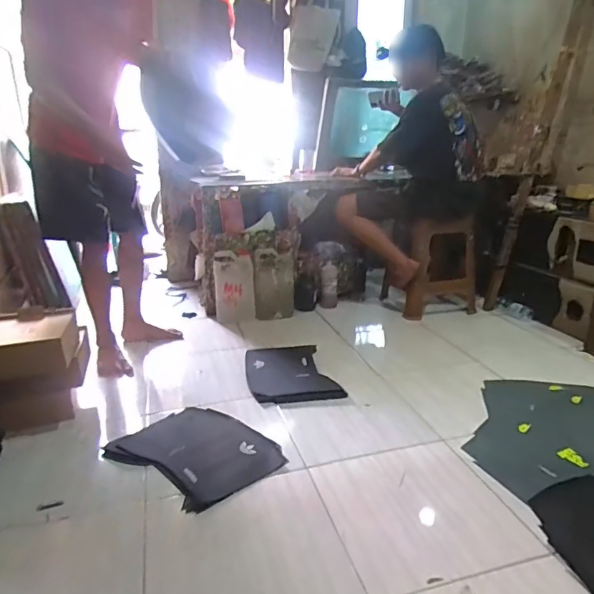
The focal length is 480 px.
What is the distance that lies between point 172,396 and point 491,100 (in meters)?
2.201

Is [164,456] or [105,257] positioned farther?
[105,257]

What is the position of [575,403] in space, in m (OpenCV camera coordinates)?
(0.844, 0.323, 1.442)

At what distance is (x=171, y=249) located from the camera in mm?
2606

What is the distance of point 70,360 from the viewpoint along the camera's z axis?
1383 millimetres

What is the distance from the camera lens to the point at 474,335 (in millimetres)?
2085

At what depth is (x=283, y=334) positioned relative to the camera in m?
2.082

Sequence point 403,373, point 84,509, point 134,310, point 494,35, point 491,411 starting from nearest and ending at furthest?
point 84,509, point 491,411, point 403,373, point 134,310, point 494,35

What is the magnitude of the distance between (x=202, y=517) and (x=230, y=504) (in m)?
0.072

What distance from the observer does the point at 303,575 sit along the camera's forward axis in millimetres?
885

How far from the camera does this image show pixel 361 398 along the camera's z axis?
1.493m

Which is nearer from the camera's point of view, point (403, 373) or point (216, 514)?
point (216, 514)

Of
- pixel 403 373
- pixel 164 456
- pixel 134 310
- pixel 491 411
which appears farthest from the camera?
pixel 134 310

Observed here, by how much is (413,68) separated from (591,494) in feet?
5.065

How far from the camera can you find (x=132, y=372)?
1685 mm

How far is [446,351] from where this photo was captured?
201.5cm

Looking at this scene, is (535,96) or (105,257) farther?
(535,96)

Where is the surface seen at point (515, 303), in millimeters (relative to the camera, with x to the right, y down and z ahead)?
(969, 27, 2105)

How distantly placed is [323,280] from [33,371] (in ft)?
4.233

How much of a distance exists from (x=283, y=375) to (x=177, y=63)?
1.450 metres

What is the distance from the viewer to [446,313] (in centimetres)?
213.3

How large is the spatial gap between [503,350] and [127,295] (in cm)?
156.4

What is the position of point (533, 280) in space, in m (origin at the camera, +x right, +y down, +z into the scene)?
(1.019, -0.072, 2.046)
